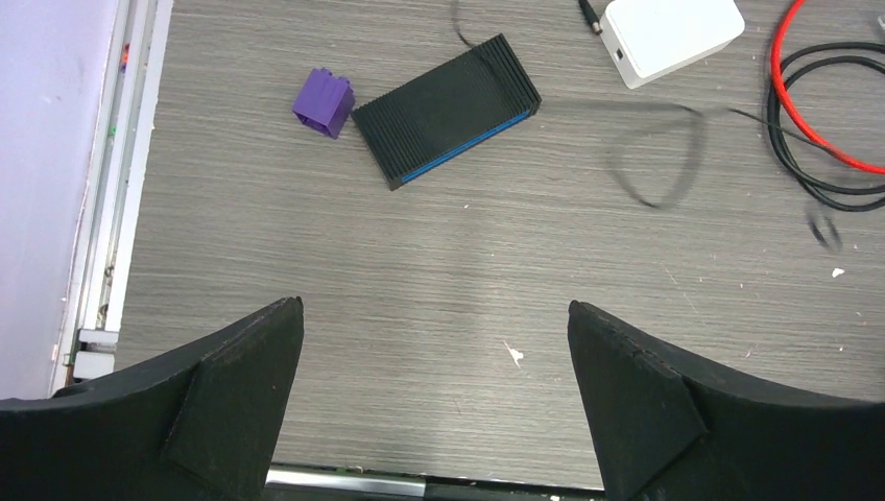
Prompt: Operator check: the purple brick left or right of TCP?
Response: left

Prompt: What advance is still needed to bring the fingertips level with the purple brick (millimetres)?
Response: 228

